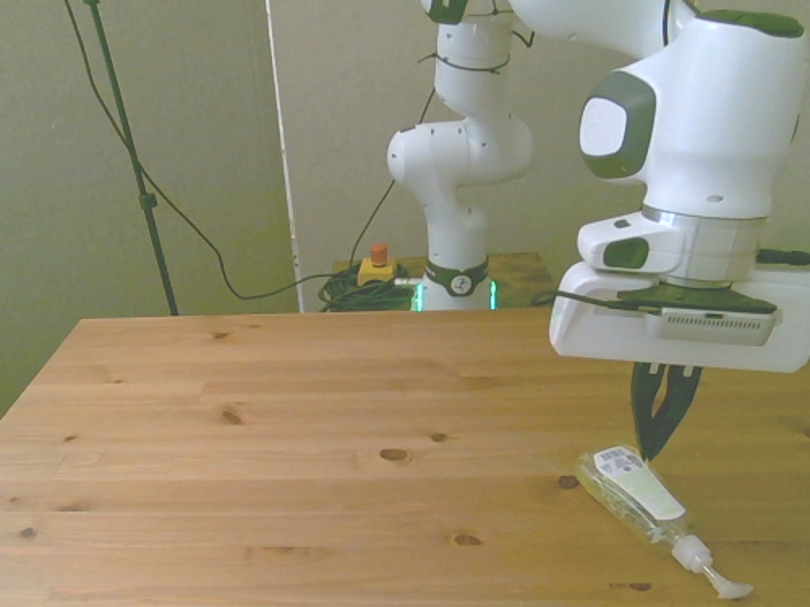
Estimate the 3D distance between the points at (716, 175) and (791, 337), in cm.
15.0
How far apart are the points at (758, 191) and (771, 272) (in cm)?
7.9
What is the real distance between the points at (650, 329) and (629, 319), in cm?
1.8
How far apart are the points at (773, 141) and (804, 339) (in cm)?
16.0
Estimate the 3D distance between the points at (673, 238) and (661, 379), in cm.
12.7
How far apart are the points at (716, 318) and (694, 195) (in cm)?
10.5
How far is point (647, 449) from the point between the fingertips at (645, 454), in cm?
1.6
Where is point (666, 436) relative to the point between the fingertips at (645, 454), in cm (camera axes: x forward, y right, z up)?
-2.2, 0.8, 1.9
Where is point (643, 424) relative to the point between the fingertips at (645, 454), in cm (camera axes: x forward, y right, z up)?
-2.2, -1.1, 2.8
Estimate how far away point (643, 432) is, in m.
0.553
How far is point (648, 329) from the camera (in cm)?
51.1
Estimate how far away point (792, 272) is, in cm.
49.0
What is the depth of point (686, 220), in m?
0.458
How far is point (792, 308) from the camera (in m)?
0.486
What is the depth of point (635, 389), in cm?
55.3
